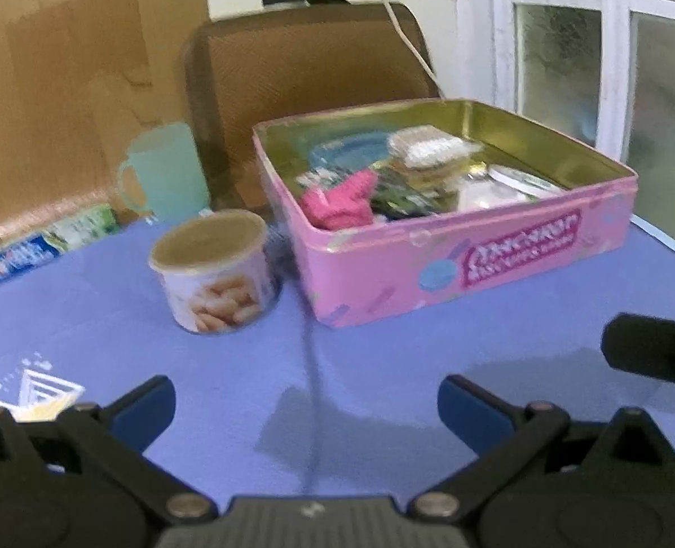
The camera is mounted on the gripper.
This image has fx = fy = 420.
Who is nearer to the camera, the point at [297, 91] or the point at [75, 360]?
the point at [75, 360]

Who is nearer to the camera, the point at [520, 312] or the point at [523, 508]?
the point at [523, 508]

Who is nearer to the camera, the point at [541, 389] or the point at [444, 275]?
the point at [541, 389]

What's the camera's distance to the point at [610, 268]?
approx. 293 millimetres

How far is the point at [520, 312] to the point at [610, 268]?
approx. 111 millimetres

